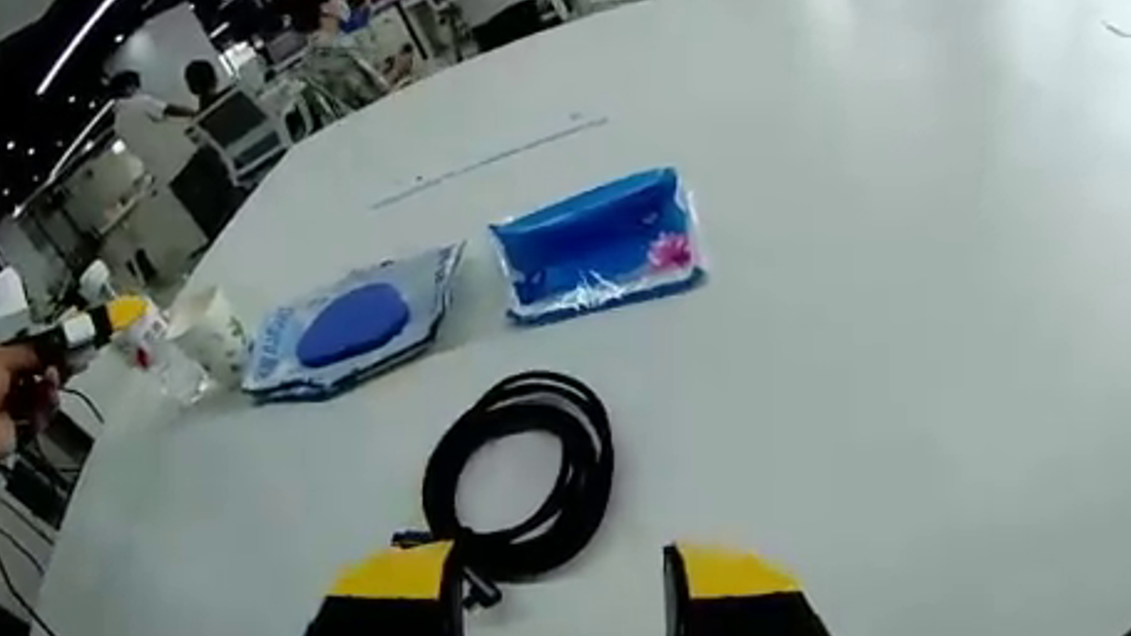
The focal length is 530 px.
Q1. how long the blue tissue packet at (612, 247) in real life
Answer in mm.
A1. 129 mm

Q2. what is distance of the cup at (205, 329) to the camera
Answer in mm.
A2. 385 mm

Q3. Work out how far the blue tissue packet at (612, 247) is from the camera's viewpoint. Answer in mm.
A3. 346 mm

